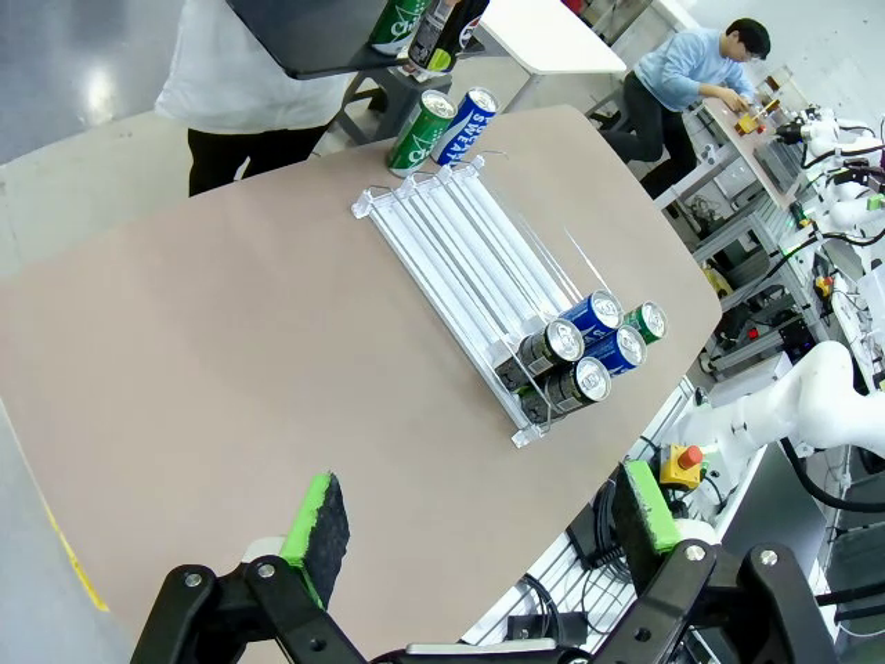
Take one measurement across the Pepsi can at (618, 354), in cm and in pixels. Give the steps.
Real size ~ 4.8 cm
Edges: (607, 336), (628, 370)
Size in the image = sqrt((628 - 607)**2 + (370 - 336)**2) = 40 px
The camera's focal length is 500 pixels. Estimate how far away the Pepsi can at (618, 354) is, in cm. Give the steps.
Depth = focal length * real size / size in the image = 500 * 4.8 / 40 = 60.0 cm
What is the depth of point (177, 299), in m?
0.49
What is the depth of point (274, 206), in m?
0.59
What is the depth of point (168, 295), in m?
0.49
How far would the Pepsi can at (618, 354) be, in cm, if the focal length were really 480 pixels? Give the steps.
Depth = focal length * real size / size in the image = 480 * 4.8 / 40 = 57.6 cm
